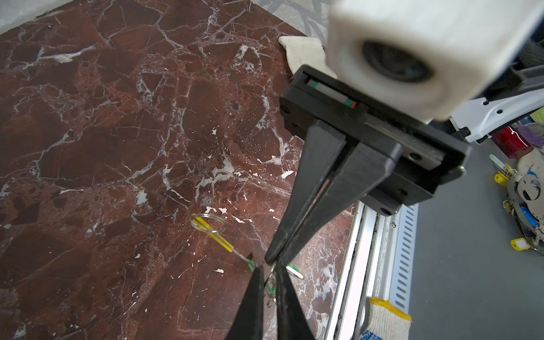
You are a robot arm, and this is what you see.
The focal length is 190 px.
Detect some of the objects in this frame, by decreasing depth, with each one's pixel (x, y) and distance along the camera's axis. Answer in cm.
white cloth: [300, 51]; 49.6 cm
yellow handled tool: [201, 225]; 29.8 cm
white knit glove: [386, 322]; 29.5 cm

